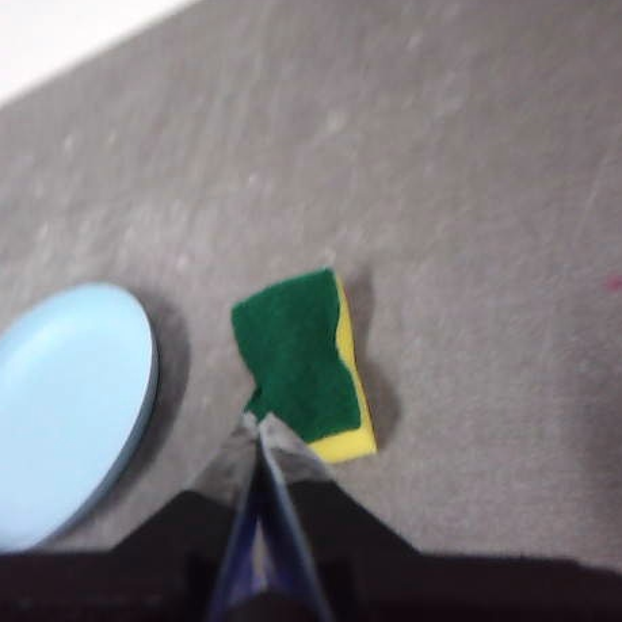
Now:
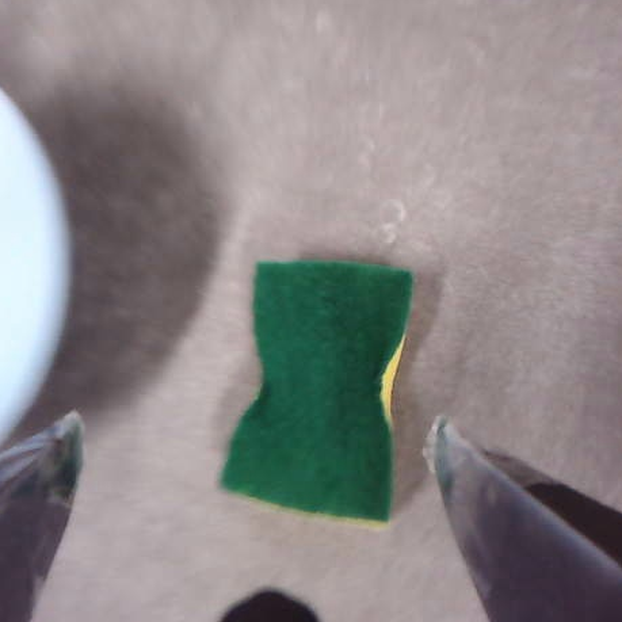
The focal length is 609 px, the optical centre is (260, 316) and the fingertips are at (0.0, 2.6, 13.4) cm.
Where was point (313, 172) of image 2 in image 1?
[267, 259]
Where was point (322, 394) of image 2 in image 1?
[291, 361]
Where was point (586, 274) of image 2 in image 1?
[464, 235]
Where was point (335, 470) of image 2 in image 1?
[312, 404]
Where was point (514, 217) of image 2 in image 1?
[405, 224]
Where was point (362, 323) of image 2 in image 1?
[308, 310]
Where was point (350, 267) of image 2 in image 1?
[290, 281]
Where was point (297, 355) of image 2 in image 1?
[268, 346]
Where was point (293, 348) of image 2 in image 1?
[264, 343]
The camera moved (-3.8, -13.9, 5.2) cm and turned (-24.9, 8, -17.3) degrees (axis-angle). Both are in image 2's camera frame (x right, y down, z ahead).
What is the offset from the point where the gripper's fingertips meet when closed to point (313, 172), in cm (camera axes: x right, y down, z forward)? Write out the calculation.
Same point in image 1: (267, 259)
Lens distortion: small
Corrected for the turn = (267, 259) rotated by (24.9, -8, 17.3) degrees = (240, -45)
Disparity in y = -45 - 172 = -217 px
Pixels from centre = -45 - 316 = -361 px
Depth = (focal length * move down - pixels from centre * move ahead) / disparity = (609 * (-13.9) - (-361) * 5.2) / (-217) = (-8465.1 - (-1877.2)) / (-217) = -6587.9 / (-217) = 30.4 cm
Right of the camera = (x - centre x) * depth / focal length = (313 - 260) * 30.4 / 609 = 2.6 cm
Down from the camera = (y - centre y) * depth / focal length = (172 - 316) * 30.4 / 609 = -7.2 cm
From the fingertips = (right, down, depth) - fingertips = (2.6, -7.2, 30.4) - (0.0, 2.6, 13.4) = (2.6, -9.8, 17.0) cm
Would the fingertips close on that exact spot? no
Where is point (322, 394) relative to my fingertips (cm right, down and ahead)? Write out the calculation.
Same point in image 1: (291, 361)
Lens distortion: small
Corrected for the turn = (291, 361) rotated by (24.9, -8, 17.3) degrees = (231, 84)
Disparity in y = 84 - 394 = -310 px
Pixels from centre = 84 - 316 = -232 px
Depth = (focal length * move down - pixels from centre * move ahead) / disparity = (609 * (-13.9) - (-232) * 5.2) / (-310) = (-8465.1 - (-1206.4)) / (-310) = -7258.7 / (-310) = 23.4 cm
Right of the camera = (x - centre x) * depth / focal length = (322 - 260) * 23.4 / 609 = 2.4 cm
Down from the camera = (y - centre y) * depth / focal length = (394 - 316) * 23.4 / 609 = 3.0 cm
From the fingertips = (right, down, depth) - fingertips = (2.4, 3.0, 23.4) - (0.0, 2.6, 13.4) = (2.4, 0.4, 10.0) cm
Would the fingertips close on that exact spot? no
